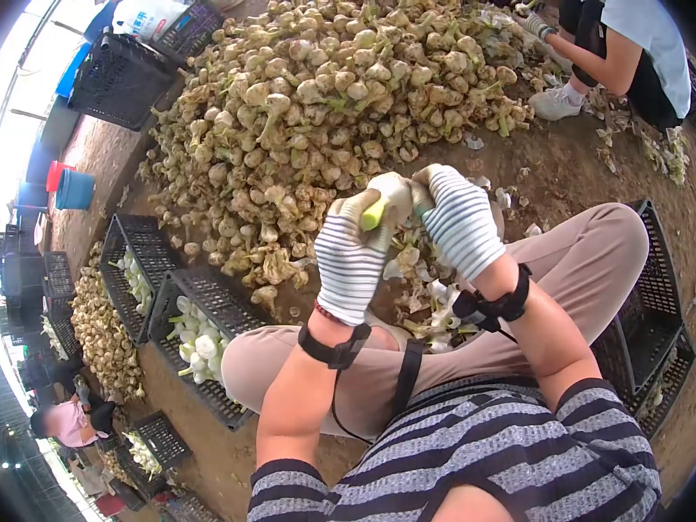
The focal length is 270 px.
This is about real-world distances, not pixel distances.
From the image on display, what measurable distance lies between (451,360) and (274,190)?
0.532 metres

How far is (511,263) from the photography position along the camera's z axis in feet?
0.834

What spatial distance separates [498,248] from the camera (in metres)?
0.252

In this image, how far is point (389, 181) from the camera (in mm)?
312

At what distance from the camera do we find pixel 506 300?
0.247 m

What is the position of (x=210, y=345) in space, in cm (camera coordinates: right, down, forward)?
(-36.8, 22.6, 61.9)

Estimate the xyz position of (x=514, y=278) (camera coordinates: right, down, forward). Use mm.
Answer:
(179, 19, 246)

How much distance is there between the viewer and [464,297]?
1.004ft

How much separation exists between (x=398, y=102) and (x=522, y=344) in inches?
22.54

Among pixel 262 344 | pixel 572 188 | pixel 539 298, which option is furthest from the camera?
pixel 572 188

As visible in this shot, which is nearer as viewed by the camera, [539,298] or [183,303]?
[539,298]

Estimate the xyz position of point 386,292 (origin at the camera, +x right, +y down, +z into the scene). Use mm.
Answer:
(108, 88, 731)

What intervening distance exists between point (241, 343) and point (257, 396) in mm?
82

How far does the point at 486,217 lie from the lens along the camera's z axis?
25.9cm

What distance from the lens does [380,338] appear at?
1.998 ft

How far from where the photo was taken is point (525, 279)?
25.4 cm

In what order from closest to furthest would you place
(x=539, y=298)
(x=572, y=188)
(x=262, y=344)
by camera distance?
(x=539, y=298), (x=262, y=344), (x=572, y=188)

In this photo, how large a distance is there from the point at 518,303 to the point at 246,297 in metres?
0.801

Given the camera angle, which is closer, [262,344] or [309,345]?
[309,345]

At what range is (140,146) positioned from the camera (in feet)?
2.898

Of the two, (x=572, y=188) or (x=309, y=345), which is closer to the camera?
(x=309, y=345)

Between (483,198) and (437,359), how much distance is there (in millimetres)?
282

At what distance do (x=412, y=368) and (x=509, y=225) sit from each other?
0.496m
